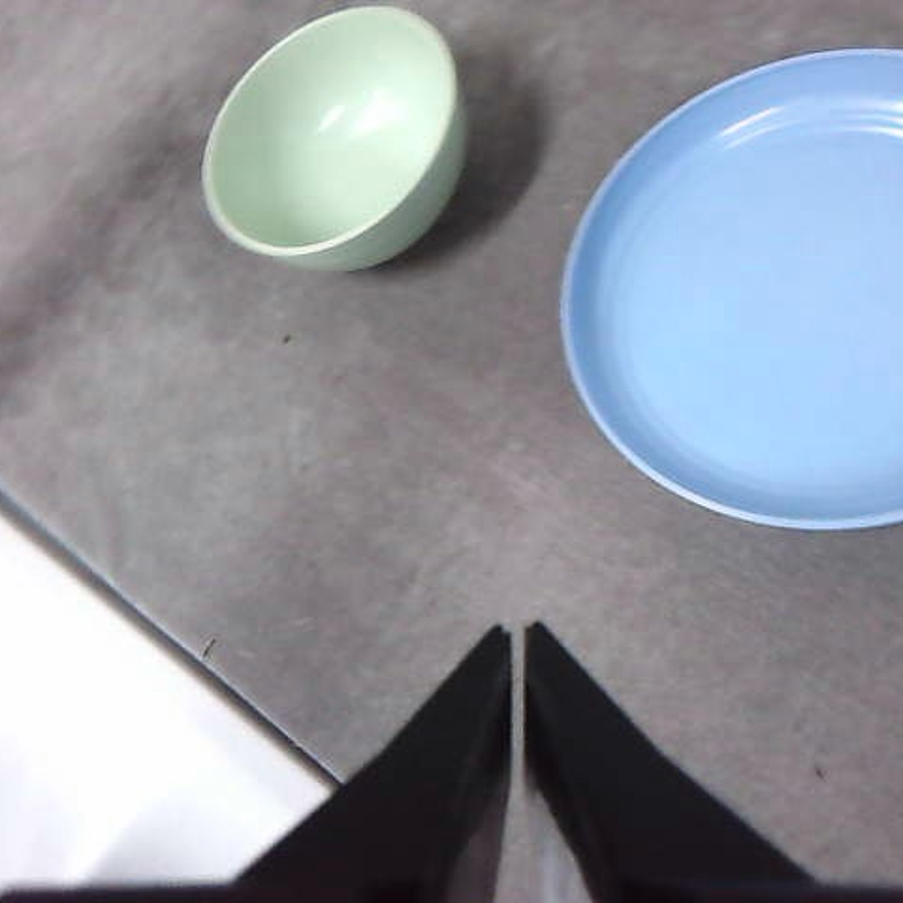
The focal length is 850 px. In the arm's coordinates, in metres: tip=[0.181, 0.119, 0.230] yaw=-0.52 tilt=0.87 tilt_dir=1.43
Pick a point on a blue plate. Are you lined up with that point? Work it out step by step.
Blue plate: at (830, 301)
Going straight down, the gripper lands at: (746, 758)
Error right in the picture ~ 0.052 m
Error up in the picture ~ 0.173 m
Picture right, in the arm's axes = (cos(yaw), sin(yaw)) = (cos(-0.52), sin(-0.52)) = (0.868, -0.497)
Picture up, in the arm's axes = (-sin(yaw), cos(yaw)) = (0.497, 0.868)
Move = error right * picture right + error up * picture up = 0.052 * (0.868, -0.497) + 0.173 * (0.497, 0.868) = (0.131, 0.124) m
Target = tip + move = (0.181, 0.119) + (0.131, 0.124) = (0.312, 0.243) m
Length of the move = sqrt(0.131**2 + 0.124**2) = 0.180 m
Lined up (within 0.02 m)? 0.180 >= 0.02, so no
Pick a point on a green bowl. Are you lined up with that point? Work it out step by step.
Green bowl: at (333, 158)
Going straight down, the gripper lands at: (746, 758)
Error right in the picture ~ -0.185 m
Error up in the picture ~ 0.310 m
Picture right, in the arm's axes = (cos(yaw), sin(yaw)) = (cos(-0.52), sin(-0.52)) = (0.868, -0.497)
Picture up, in the arm's axes = (-sin(yaw), cos(yaw)) = (0.497, 0.868)
Move = error right * picture right + error up * picture up = -0.185 * (0.868, -0.497) + 0.310 * (0.497, 0.868) = (-0.007, 0.361) m
Target = tip + move = (0.181, 0.119) + (-0.007, 0.361) = (0.174, 0.480) m
Length of the move = sqrt((-0.007)**2 + 0.361**2) = 0.361 m
Lined up (within 0.02 m)? 0.361 >= 0.02, so no
